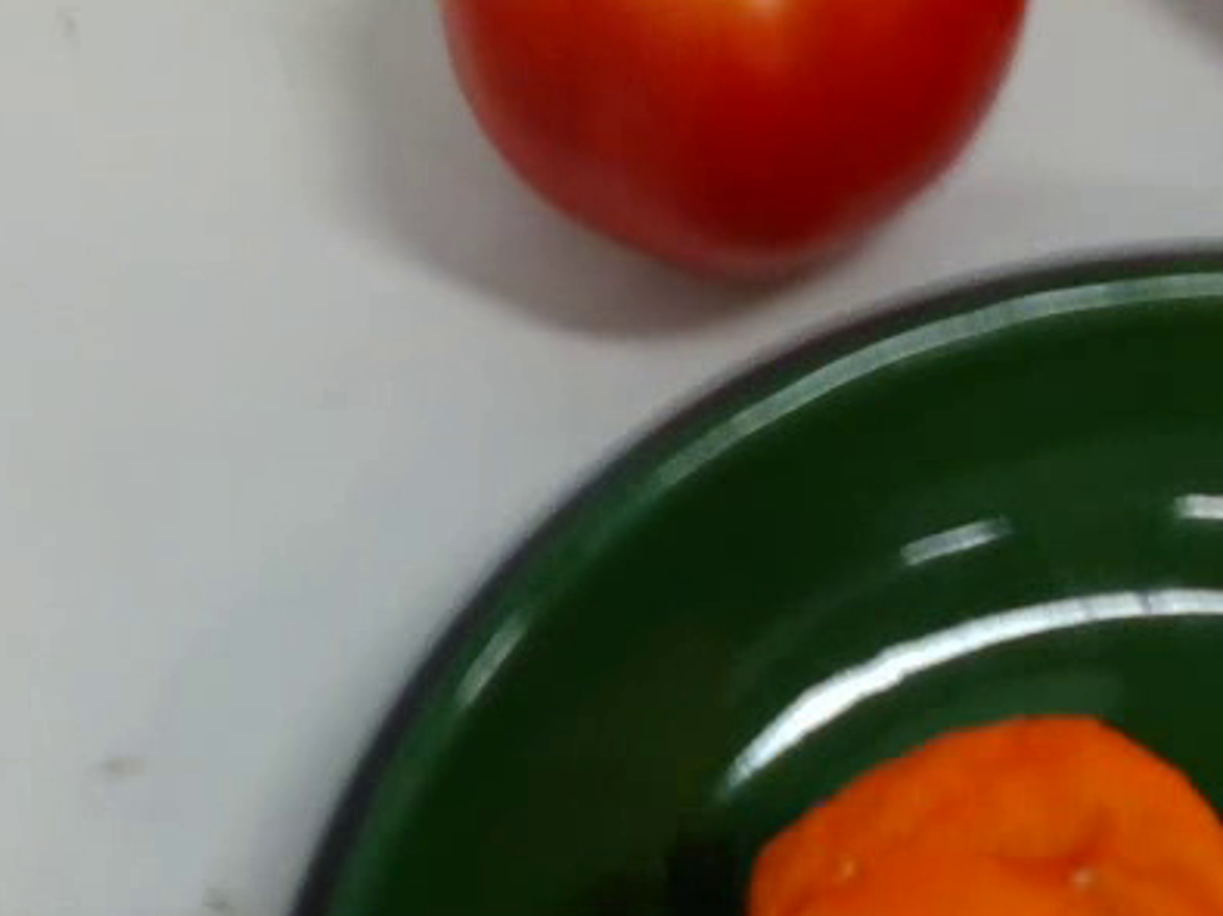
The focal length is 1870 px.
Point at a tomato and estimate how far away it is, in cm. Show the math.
Position in the image: (727, 116)
Opposite edges: (479, 119), (982, 119)
Size in pixels = 982 - 479 = 503 px
Physical size ≈ 6.0 cm
Distance from the camera = focal length × physical size / size in pixels = 1870 × 6.0 / 503 = 22.3 cm
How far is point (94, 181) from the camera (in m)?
0.26
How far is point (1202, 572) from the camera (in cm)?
23.2
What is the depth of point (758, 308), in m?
0.25
